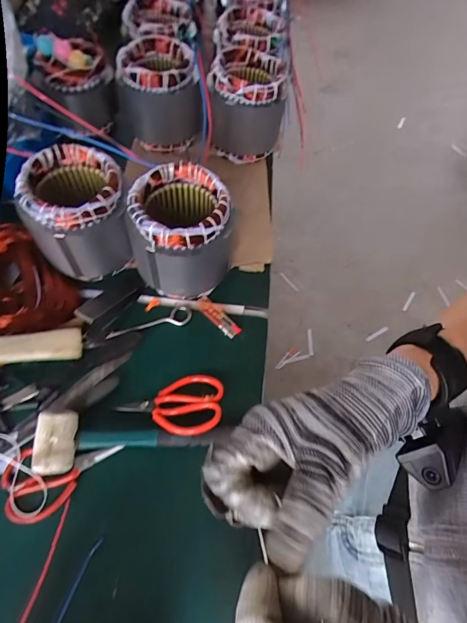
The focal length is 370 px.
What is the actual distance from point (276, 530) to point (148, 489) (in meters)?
0.368

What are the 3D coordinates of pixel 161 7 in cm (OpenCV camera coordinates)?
(-15.0, -63.3, 77.9)

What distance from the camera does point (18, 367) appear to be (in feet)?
1.718

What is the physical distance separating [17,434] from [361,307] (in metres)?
1.293

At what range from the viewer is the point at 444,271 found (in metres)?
1.554

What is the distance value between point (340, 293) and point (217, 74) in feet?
3.338

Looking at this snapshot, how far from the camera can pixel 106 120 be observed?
827mm

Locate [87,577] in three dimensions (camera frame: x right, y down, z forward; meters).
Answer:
(-0.170, 0.310, 0.436)

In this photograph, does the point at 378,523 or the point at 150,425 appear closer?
the point at 378,523

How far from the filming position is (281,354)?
1355 mm

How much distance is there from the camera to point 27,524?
45.2 centimetres

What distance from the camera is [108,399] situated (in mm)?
529

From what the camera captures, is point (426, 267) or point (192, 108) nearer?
point (192, 108)

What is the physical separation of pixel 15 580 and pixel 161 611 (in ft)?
0.558

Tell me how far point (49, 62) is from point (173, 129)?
242 mm

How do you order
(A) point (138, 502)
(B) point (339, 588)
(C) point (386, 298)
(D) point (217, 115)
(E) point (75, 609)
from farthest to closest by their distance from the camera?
(C) point (386, 298) → (D) point (217, 115) → (A) point (138, 502) → (E) point (75, 609) → (B) point (339, 588)

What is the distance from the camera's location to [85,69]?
0.688 meters

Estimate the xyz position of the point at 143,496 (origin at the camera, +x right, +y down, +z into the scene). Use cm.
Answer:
(-11.7, 24.2, 49.1)

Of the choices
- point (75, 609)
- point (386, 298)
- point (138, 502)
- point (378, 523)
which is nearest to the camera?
point (378, 523)

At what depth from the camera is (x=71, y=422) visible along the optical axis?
1.561 ft

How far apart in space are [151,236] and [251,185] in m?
0.356

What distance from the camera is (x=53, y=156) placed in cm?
54.0

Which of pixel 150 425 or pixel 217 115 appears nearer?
pixel 150 425
